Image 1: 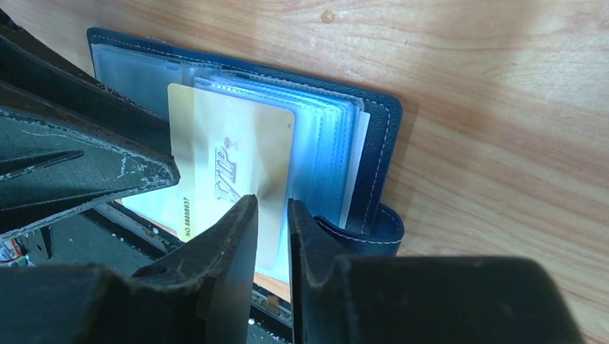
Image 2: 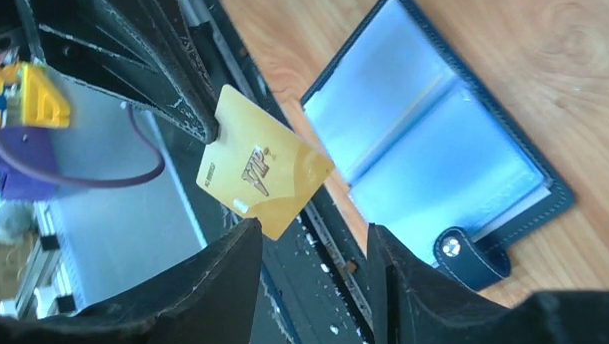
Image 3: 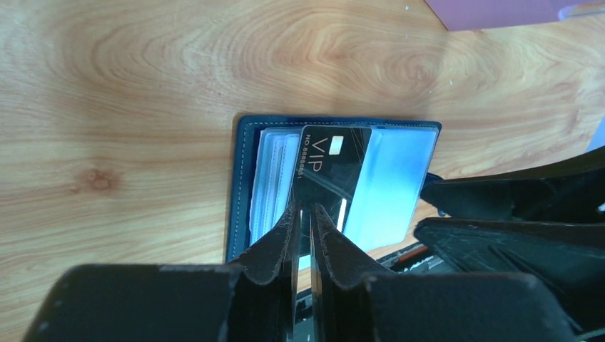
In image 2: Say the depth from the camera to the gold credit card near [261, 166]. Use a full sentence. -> The camera's distance to the gold credit card near [261, 166] comes out to 190 millimeters.
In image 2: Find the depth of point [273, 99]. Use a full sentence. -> Relative to the camera, point [273, 99] sits at a depth of 341 millimeters.
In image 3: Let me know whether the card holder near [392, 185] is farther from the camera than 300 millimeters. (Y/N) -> N.
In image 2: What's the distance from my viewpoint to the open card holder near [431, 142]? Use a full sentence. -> The estimated depth of the open card holder near [431, 142] from the camera is 227 millimeters.
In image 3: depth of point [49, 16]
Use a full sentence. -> Relative to the camera, point [49, 16] sits at a depth of 97 millimeters.
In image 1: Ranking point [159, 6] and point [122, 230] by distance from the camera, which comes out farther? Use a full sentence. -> Of point [159, 6] and point [122, 230], the one sitting further away is point [122, 230].
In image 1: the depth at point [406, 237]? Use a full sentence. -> From the lens, point [406, 237] is about 142 millimeters away.
